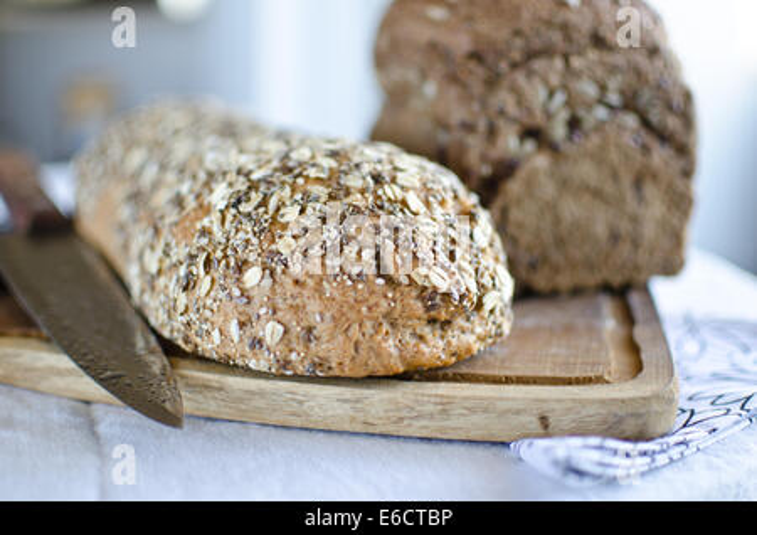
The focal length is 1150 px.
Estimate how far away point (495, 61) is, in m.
0.56
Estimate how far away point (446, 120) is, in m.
0.57
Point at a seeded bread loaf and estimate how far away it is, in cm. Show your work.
Position in the image: (248, 241)
Edge pixels: (79, 180), (510, 312)
Apparent size = √((510 - 79)² + (312 - 180)²) = 451 px
Actual size ≈ 19.0 cm
Depth = focal length · actual size / apparent size = 1150 · 19.0 / 451 = 48.4 cm
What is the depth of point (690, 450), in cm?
45.3
